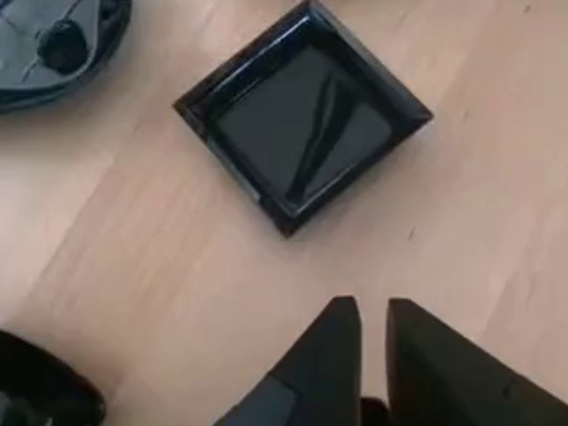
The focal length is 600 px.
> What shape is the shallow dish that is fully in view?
Square
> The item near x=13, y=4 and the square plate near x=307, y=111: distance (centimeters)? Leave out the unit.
12.5
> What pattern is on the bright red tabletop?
The tabletop isn't bright red; it is a light wood colour with a faint wood grain.
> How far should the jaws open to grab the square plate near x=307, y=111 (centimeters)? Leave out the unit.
6.2
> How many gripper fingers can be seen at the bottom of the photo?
There are two gripper fingers.
